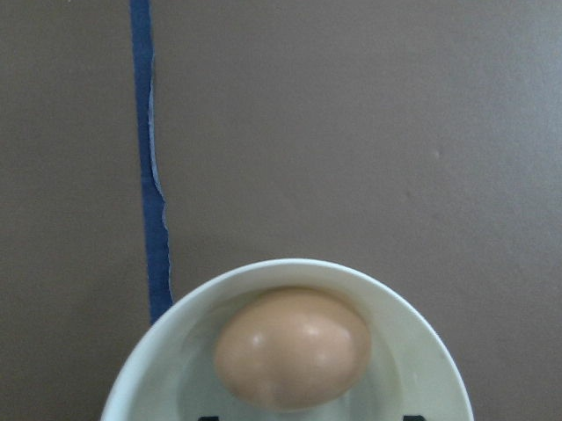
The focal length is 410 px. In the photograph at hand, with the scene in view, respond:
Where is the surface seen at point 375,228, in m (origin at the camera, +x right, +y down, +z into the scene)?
(0.046, 0.009, 0.199)

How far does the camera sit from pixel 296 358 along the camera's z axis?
0.151 m

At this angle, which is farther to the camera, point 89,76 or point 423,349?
point 89,76

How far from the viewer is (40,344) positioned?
0.546ft

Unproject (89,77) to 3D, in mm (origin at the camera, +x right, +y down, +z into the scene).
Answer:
(-91, -63, 193)

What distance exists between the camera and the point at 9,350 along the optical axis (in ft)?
0.539

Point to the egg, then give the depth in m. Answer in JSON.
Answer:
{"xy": [292, 348], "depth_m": 0.152}

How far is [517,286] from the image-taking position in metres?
0.204

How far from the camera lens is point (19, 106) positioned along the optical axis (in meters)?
0.186

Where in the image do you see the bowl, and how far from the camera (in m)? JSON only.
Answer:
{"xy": [422, 325], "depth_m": 0.149}

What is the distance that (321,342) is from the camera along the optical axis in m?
0.155

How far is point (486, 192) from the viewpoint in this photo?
213 millimetres

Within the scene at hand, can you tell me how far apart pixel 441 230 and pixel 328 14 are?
0.424ft

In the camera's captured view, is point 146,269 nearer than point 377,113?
Yes

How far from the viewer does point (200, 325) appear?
0.170 m

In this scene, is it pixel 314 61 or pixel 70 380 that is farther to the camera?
pixel 314 61

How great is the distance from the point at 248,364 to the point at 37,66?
0.166 metres

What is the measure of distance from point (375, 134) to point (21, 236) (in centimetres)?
17.1

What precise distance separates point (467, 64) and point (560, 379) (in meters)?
0.170
